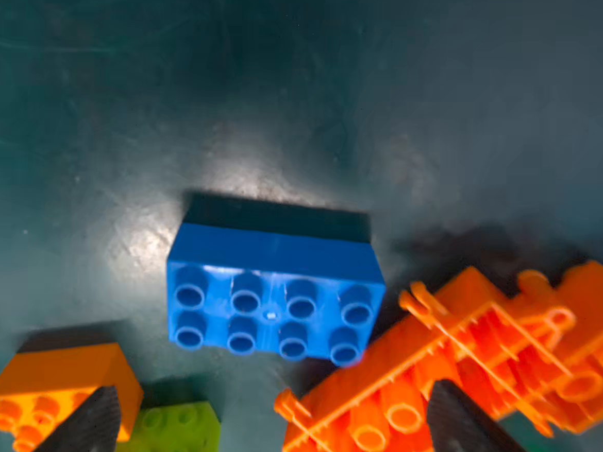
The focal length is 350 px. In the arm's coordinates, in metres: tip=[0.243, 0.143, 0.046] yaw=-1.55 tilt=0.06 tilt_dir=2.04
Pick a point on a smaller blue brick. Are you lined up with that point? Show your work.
Smaller blue brick: pixel (284, 295)
Going straight down, the gripper lands at: (260, 351)
Offset right in the picture: about 0.007 m
Offset up in the picture: about 0.020 m
Picture right, in the arm's axes = (cos(yaw), sin(yaw)) = (cos(-1.55), sin(-1.55)) = (0.021, -1.000)
Picture up, in the arm's axes = (-sin(yaw), cos(yaw)) = (1.000, 0.021)
Move = offset right * picture right + offset up * picture up = 0.007 * (0.021, -1.000) + 0.020 * (1.000, 0.021) = (0.020, -0.007) m
Goal = tip + move = (0.243, 0.143) + (0.020, -0.007) = (0.263, 0.136) m
Length of the move = sqrt(0.020^2 + (-0.007)^2) = 0.021 m
Lined up (within 0.02 m)? 0.021 >= 0.02, so no
